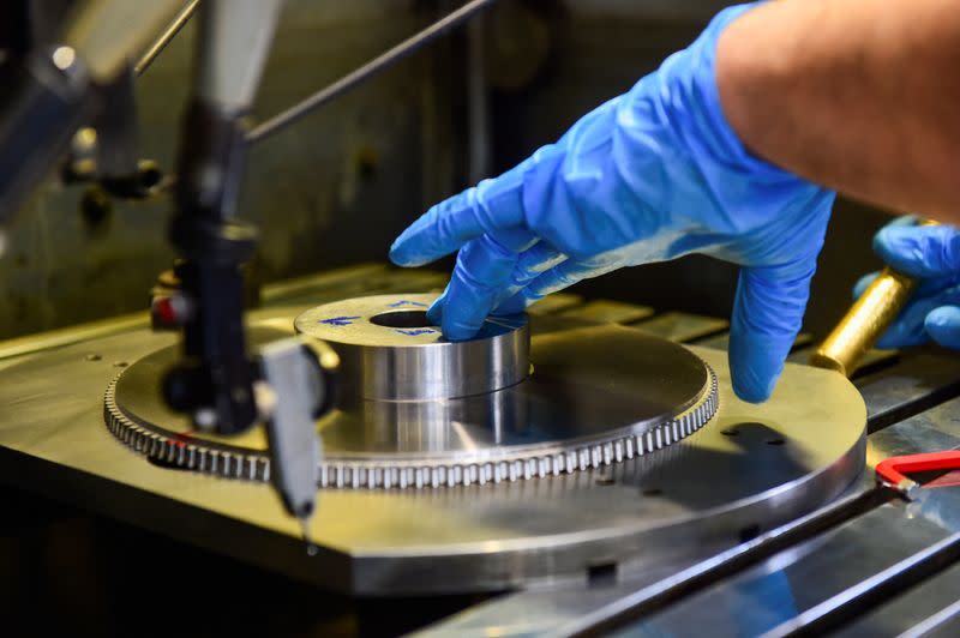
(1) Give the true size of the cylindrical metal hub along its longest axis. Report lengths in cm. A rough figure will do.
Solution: 12
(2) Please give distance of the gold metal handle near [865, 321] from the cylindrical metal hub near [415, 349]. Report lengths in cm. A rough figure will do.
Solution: 32
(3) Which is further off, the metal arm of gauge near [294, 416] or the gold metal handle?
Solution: gold metal handle
